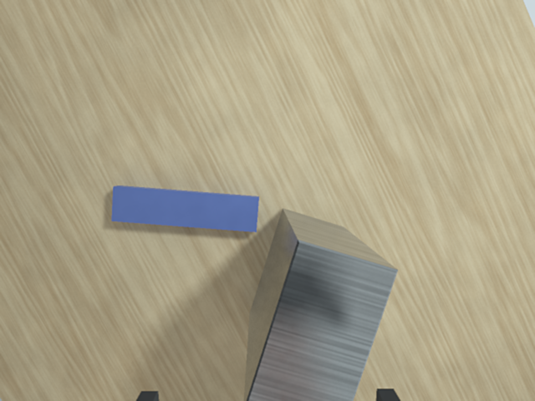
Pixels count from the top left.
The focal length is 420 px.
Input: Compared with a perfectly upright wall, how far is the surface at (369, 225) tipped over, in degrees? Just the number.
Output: 90
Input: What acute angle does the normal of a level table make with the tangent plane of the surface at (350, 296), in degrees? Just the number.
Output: 90
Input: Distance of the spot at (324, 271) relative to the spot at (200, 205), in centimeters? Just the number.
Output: 11.5
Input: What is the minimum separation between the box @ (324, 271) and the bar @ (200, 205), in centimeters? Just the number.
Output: 1.2
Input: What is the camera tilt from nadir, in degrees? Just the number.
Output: 6
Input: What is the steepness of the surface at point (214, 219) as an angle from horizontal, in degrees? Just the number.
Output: 0
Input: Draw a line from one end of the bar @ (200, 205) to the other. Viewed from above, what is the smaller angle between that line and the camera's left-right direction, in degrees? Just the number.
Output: 5
